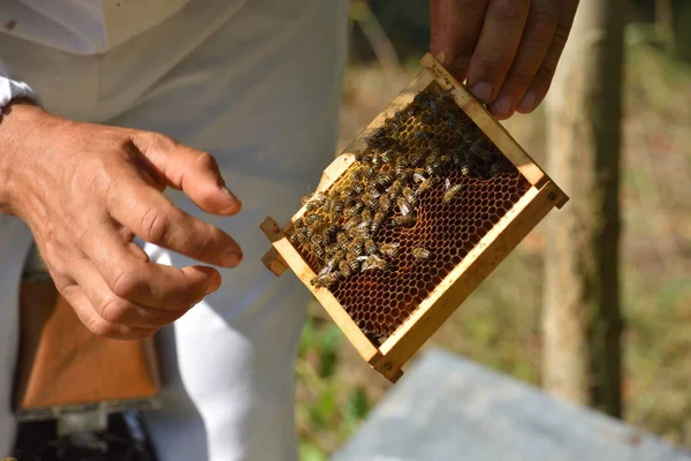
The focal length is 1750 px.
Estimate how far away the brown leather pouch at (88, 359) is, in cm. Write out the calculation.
Edge pixels: (39, 258), (39, 418)
Physical span ~ 9.7 cm
Span in pixels = 418 - 258 = 160 px
Depth = focal length * physical span / span in pixels = 1750 * 9.7 / 160 = 106.1 cm
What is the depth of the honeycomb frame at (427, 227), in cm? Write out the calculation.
Edge pixels: (473, 121), (319, 285)
Physical span ~ 12.3 cm
Span in pixels = sqrt((473 - 319)**2 + (285 - 121)**2) = 225 px
Depth = focal length * physical span / span in pixels = 1750 * 12.3 / 225 = 95.7 cm
